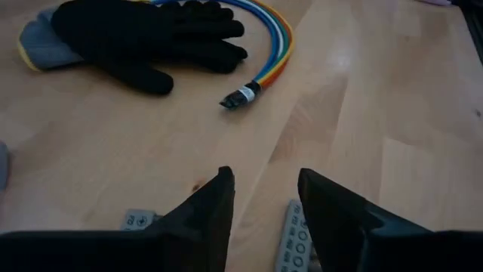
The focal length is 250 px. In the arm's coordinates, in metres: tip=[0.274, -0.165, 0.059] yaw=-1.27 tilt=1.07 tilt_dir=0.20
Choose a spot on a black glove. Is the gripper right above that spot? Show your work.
Black glove: pixel (123, 34)
Spot straight below the gripper: (242, 232)
Gap right in the picture ≈ -0.120 m
Gap up in the picture ≈ 0.168 m
Picture right, in the arm's axes = (cos(yaw), sin(yaw)) = (cos(-1.27), sin(-1.27)) = (0.296, -0.955)
Picture up, in the arm's axes = (-sin(yaw), cos(yaw)) = (0.955, 0.296)
Move = gap right · picture right + gap up · picture up = -0.120 · (0.296, -0.955) + 0.168 · (0.955, 0.296) = (0.125, 0.164) m
New position = tip + move = (0.274, -0.165) + (0.125, 0.164) = (0.399, -0.001) m
Distance to move = √(0.125² + 0.164²) = 0.206 m
Lined up (within 0.02 m)? 0.206 ≥ 0.02, so no
